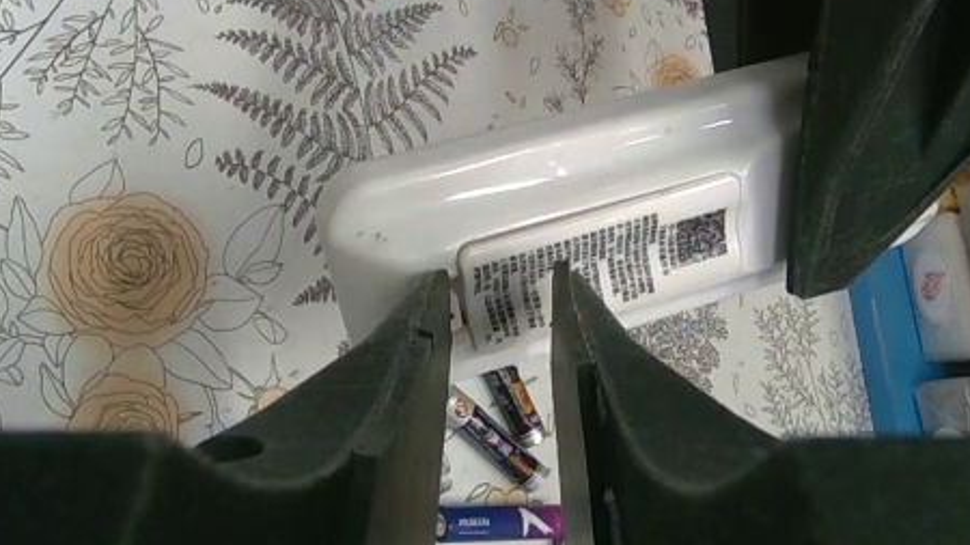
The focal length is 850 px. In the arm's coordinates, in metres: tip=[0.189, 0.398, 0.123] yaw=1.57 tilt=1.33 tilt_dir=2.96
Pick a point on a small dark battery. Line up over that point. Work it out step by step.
Small dark battery: at (505, 386)
Spot straight below the gripper: (494, 293)
Offset right in the image ≈ 0.072 m
Offset up in the image ≈ 0.004 m
Image right, in the arm's axes = (cos(yaw), sin(yaw)) = (cos(1.57), sin(1.57)) = (0.001, 1.000)
Image up, in the arm's axes = (-sin(yaw), cos(yaw)) = (-1.000, 0.001)
Move = offset right × image right + offset up × image up = 0.072 × (0.001, 1.000) + 0.004 × (-1.000, 0.001) = (-0.004, 0.072) m
Target = tip + move = (0.189, 0.398) + (-0.004, 0.072) = (0.185, 0.470) m
Length of the move = √((-0.004)² + 0.072²) = 0.072 m
Already lined up (within 0.02 m)? 0.072 ≥ 0.02, so no
